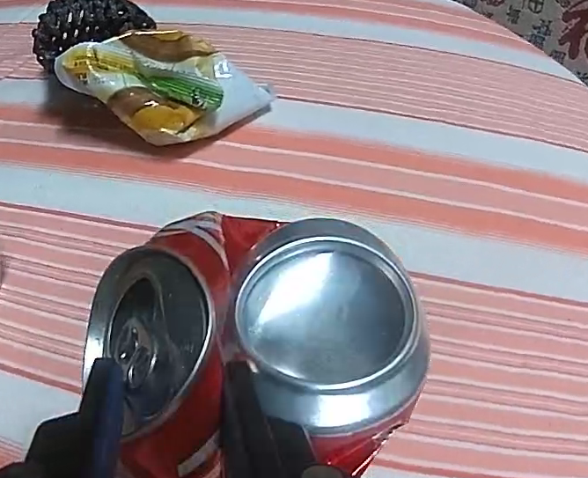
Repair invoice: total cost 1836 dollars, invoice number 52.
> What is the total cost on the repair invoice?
1836 dollars
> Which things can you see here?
Crushed red can, crumpled wrapper, dark bumpy object, striped cloth, gripper fingers
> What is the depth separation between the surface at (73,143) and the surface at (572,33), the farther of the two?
0.37 meters
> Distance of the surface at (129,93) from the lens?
0.23 meters
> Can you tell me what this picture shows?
Dark gripper fingers are at a crushed red metal can on a striped cloth, with a crumpled wrapper and a dark bumpy object behind it.
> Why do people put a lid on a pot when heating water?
A lid traps heat and steam, so the water boils sooner.
